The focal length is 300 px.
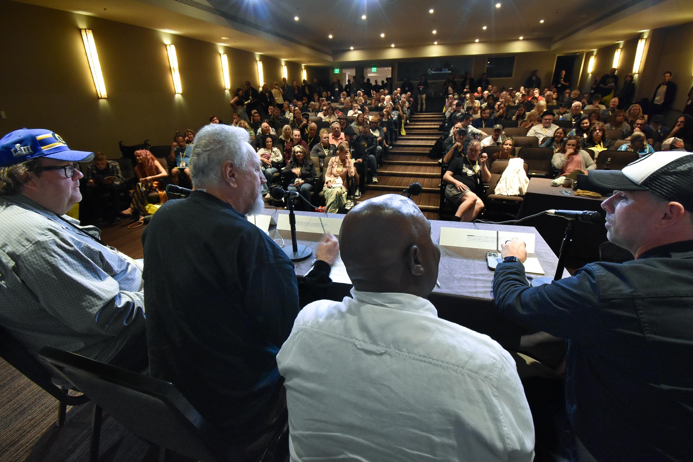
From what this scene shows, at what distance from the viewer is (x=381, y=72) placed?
1719cm

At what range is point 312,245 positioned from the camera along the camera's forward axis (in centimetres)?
181

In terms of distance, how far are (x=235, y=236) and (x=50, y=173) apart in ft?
3.17

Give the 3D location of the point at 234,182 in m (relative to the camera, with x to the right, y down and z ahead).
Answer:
(-0.40, -0.17, 1.09)

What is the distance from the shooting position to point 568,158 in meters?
4.02

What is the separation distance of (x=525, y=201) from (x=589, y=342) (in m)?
2.60

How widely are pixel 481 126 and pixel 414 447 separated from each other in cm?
764

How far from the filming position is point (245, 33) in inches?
326

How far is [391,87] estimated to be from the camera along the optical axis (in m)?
15.2

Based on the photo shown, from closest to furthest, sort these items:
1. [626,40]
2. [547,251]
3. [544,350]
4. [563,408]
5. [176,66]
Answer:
1. [563,408]
2. [544,350]
3. [547,251]
4. [176,66]
5. [626,40]

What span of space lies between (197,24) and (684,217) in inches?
343

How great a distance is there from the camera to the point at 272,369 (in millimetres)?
1110

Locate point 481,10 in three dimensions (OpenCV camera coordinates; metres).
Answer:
(3.85, -6.31, 8.70)

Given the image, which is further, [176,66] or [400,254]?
[176,66]

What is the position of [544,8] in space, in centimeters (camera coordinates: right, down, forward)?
(549, -616, 842)

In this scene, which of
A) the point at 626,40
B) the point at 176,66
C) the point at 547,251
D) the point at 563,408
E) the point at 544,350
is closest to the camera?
the point at 563,408

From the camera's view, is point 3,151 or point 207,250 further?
point 3,151

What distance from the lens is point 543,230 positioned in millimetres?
3068

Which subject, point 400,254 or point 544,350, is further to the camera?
point 544,350

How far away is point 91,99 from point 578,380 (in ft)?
26.4

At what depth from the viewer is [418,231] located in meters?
0.63

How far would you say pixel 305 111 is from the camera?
10812 mm

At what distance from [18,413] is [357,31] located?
1287 cm
